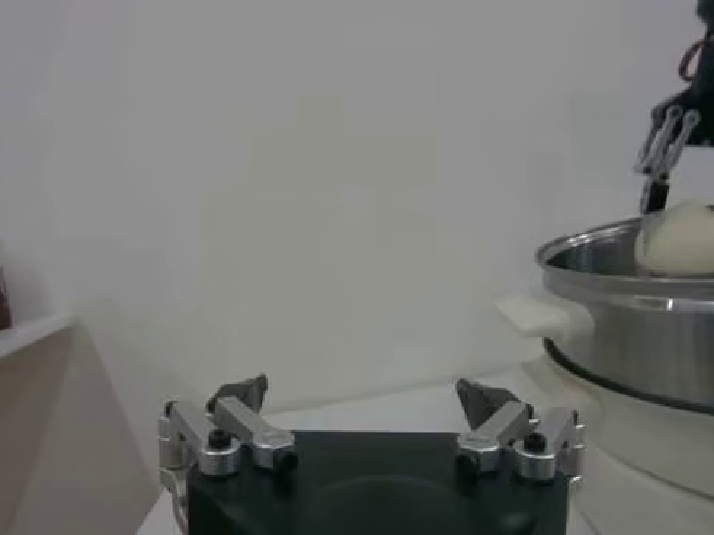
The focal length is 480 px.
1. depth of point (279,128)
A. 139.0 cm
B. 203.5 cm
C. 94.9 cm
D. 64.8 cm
D. 64.8 cm
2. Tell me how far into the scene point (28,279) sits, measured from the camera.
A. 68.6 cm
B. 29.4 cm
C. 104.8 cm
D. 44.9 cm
A. 68.6 cm
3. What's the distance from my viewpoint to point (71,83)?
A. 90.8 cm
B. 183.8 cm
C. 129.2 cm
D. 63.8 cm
D. 63.8 cm
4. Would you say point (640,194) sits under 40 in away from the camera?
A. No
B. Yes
B. Yes
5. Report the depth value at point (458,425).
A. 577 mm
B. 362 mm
A. 577 mm
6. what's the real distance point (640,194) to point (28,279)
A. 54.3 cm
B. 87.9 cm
B. 87.9 cm
